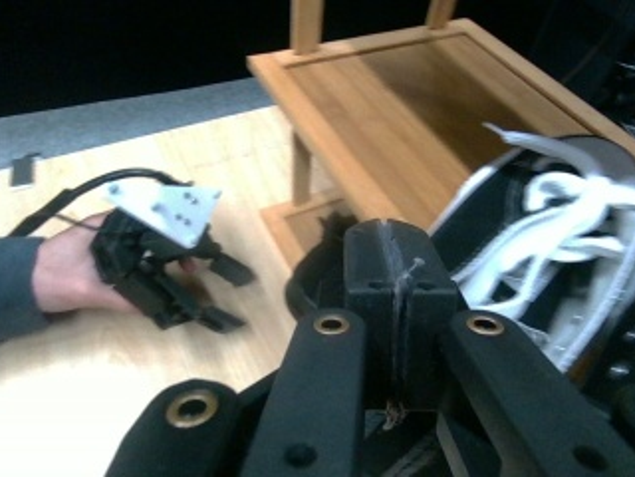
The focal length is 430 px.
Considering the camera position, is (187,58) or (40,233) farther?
(187,58)

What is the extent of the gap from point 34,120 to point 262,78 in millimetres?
1185

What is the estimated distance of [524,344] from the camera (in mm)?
66

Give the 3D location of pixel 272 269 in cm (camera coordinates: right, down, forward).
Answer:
(-4.5, 3.2, 44.7)

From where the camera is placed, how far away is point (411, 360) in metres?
0.081

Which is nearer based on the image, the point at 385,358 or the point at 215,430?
the point at 215,430

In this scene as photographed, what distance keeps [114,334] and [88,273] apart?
0.253ft

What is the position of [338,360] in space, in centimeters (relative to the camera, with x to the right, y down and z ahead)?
(0.3, 1.8, 6.5)

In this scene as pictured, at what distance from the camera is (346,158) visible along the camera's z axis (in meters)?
0.276

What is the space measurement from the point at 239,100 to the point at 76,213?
955mm

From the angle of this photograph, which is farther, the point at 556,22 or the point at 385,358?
the point at 556,22

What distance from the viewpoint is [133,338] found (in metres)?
0.393

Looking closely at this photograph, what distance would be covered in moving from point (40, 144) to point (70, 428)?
41.79 inches

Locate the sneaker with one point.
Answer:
[556,239]

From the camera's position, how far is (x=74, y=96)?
1243mm

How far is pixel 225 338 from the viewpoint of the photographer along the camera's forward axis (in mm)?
398

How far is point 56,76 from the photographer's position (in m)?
1.192

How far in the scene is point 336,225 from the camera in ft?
1.056
